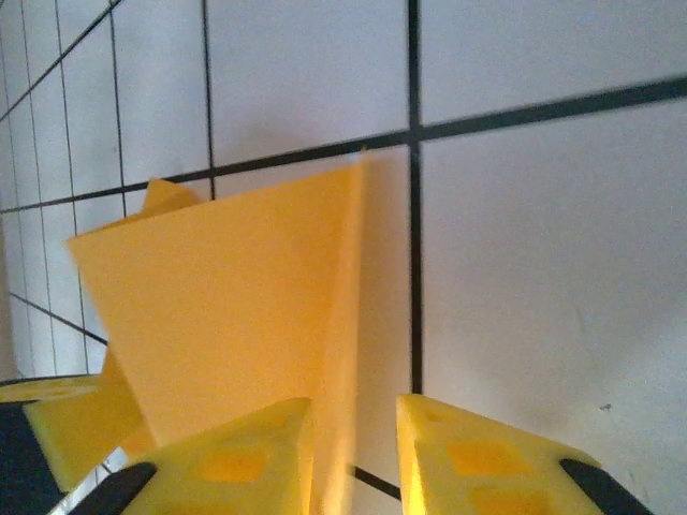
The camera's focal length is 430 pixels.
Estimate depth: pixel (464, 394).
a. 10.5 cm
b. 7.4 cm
a
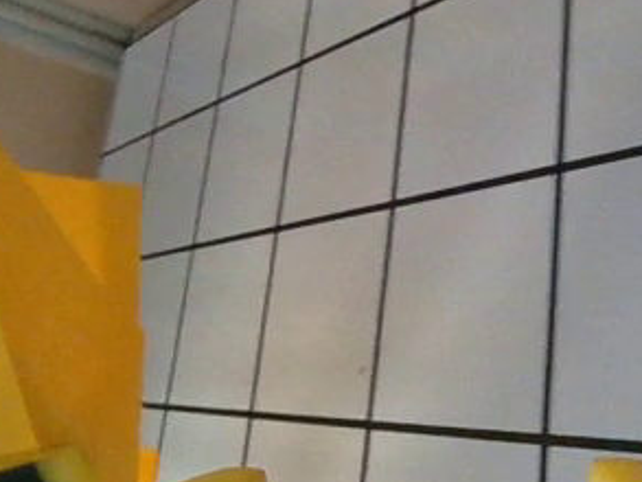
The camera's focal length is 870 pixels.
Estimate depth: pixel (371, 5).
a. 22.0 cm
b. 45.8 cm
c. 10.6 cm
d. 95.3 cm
b
